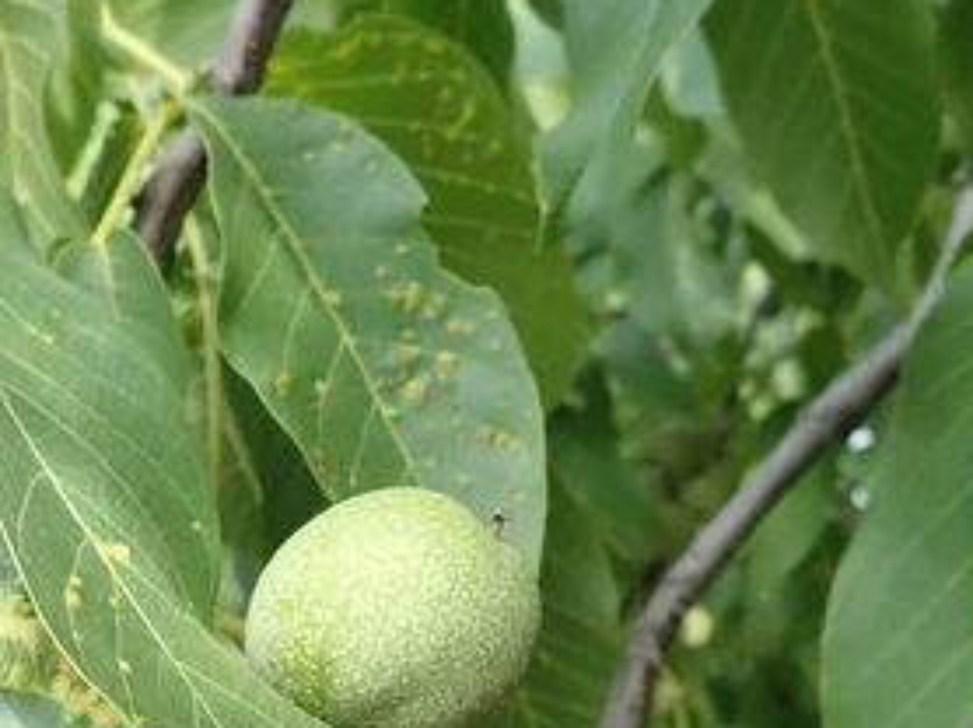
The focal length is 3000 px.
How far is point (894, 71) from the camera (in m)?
0.570
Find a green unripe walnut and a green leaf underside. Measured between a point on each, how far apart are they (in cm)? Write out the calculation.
Green unripe walnut: at (397, 621), depth ~ 40.2 cm
Green leaf underside: at (148, 596), depth ~ 36.6 cm
Offset in the image plane ~ 3.1 cm
Depth offset = 40.2 - 36.6 = 3.6 cm
Distance = sqrt(offset in the image plane**2 + depth offset**2) = sqrt(3.1**2 + 3.6**2) = 4.8 cm
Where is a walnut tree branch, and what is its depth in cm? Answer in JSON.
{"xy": [701, 572], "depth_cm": 58.6}
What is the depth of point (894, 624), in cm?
53.3
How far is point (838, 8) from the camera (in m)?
0.568
